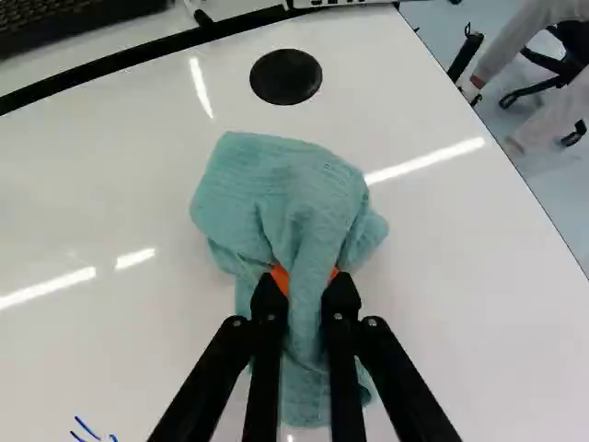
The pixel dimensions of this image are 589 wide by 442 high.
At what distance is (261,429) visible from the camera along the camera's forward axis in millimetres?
79

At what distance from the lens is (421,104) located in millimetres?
261

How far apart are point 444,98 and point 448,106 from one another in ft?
0.04

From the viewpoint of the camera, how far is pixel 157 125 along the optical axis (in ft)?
0.84

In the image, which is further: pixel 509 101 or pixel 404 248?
pixel 509 101

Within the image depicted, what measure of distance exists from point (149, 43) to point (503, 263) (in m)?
0.50

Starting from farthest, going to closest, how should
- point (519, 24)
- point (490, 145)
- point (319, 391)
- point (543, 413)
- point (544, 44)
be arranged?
1. point (544, 44)
2. point (519, 24)
3. point (490, 145)
4. point (543, 413)
5. point (319, 391)

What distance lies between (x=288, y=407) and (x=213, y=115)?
292 millimetres

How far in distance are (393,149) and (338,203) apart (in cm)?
15.2

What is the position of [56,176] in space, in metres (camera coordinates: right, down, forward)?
(-0.276, -0.060, 0.240)

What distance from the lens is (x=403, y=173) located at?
0.778 ft

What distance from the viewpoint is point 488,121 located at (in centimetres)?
117.6

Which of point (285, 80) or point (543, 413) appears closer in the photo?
point (543, 413)

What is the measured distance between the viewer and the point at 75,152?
0.25 meters

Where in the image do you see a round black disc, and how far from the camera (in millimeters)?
(286, 75), 272 millimeters

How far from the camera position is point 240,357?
121 millimetres

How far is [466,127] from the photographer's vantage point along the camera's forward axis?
0.827 feet

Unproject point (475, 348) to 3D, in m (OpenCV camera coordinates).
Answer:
(0.153, 0.105, 0.191)

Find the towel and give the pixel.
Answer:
[277, 189]
